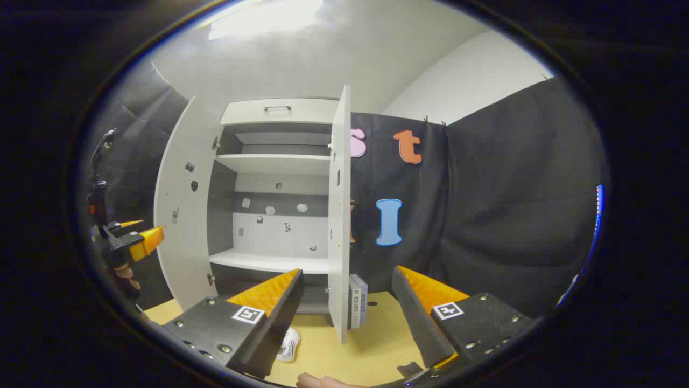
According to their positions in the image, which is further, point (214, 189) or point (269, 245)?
point (269, 245)

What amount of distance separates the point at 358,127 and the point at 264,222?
89.5cm

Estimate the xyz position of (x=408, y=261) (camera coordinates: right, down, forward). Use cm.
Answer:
(41.7, 47.0, 100.5)

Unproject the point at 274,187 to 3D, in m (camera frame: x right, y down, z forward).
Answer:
(-0.360, -0.061, 0.824)

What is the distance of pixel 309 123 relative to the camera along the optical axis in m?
0.62

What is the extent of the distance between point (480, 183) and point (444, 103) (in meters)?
0.97

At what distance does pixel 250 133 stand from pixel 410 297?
0.85 metres

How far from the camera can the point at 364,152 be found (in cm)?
105.6

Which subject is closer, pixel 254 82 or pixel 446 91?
pixel 446 91

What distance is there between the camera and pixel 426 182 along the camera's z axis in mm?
1066

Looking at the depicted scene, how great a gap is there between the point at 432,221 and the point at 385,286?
59.0cm

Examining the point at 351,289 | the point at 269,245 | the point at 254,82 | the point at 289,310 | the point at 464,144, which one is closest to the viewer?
the point at 289,310

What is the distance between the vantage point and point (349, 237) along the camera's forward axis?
12.87 inches

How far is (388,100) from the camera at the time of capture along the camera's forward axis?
6.999 feet

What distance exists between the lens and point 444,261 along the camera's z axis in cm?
99.0

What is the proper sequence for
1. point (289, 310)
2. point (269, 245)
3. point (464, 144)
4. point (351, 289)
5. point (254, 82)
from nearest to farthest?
point (289, 310) < point (351, 289) < point (269, 245) < point (464, 144) < point (254, 82)

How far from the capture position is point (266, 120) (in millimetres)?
572

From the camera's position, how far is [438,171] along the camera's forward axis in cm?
107.8

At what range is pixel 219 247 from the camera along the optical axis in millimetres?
588

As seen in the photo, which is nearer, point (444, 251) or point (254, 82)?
point (444, 251)

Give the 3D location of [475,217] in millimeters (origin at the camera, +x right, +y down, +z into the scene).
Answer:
(808, 137, 839)

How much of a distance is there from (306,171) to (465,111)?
4.357 ft

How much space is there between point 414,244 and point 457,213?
38.5 centimetres
